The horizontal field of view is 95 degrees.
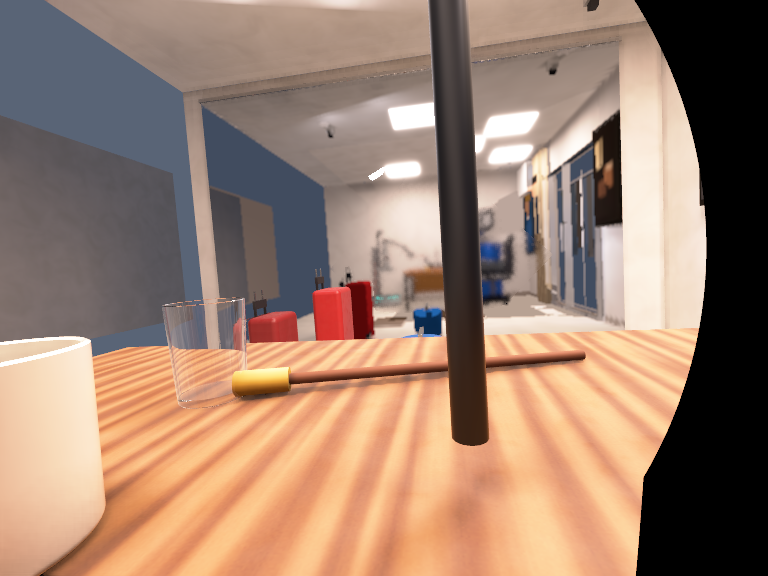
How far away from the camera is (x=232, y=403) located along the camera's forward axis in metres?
0.346

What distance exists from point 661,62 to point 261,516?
170.88 inches

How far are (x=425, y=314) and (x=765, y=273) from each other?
138.69 inches

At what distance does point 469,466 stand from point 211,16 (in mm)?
3560

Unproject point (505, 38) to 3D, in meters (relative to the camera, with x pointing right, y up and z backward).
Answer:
(1.100, 2.258, -3.184)

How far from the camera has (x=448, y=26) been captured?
0.168m

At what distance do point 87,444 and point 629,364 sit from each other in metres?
0.466

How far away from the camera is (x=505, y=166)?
10.806 feet

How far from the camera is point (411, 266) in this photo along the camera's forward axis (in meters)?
3.491

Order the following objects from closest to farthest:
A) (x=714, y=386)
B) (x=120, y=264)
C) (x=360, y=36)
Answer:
(x=714, y=386), (x=360, y=36), (x=120, y=264)

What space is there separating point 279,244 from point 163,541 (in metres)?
3.689

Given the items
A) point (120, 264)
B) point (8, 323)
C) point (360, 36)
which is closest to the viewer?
point (360, 36)

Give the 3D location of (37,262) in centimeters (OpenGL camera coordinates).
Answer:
(-494.3, 36.4, -501.8)

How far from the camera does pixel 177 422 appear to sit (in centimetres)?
30.9

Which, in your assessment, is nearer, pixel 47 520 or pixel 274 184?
pixel 47 520

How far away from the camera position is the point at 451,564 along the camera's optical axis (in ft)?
0.479

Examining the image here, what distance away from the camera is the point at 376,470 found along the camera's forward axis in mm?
217

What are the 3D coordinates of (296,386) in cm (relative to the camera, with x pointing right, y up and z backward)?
(-9.6, -10.8, -38.4)

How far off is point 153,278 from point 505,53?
282.23 inches

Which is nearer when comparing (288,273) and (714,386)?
(714,386)

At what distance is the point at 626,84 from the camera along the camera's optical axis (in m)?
3.124

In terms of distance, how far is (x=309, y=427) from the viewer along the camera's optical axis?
28.2cm

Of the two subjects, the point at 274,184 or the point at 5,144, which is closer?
the point at 274,184
